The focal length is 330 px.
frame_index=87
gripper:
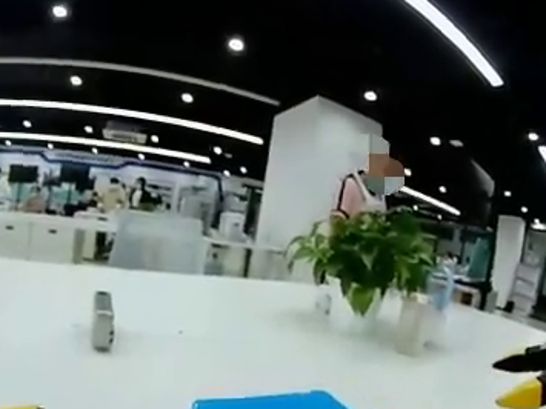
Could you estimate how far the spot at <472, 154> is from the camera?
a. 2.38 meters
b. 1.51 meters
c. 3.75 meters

c

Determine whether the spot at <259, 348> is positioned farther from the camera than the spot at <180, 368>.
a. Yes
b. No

a

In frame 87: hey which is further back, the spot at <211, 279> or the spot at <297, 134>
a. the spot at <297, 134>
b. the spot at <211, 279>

a

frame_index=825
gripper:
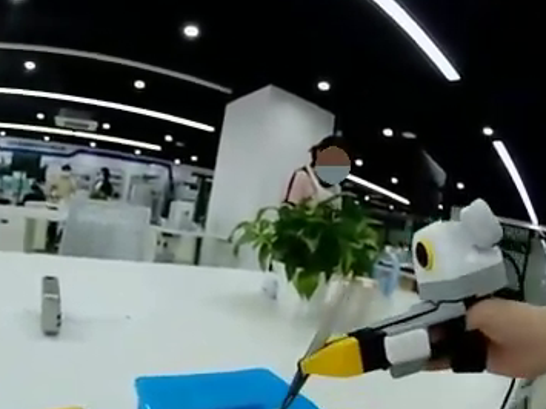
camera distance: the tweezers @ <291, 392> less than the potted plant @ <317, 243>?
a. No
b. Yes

b

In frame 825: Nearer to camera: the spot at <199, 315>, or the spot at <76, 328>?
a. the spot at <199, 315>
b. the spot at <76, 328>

b

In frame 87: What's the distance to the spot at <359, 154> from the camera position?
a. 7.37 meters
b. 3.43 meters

b

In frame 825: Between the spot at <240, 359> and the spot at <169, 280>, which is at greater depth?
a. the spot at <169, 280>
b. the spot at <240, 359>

a

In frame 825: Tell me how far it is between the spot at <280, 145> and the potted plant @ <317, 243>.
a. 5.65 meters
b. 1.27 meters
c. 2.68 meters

c

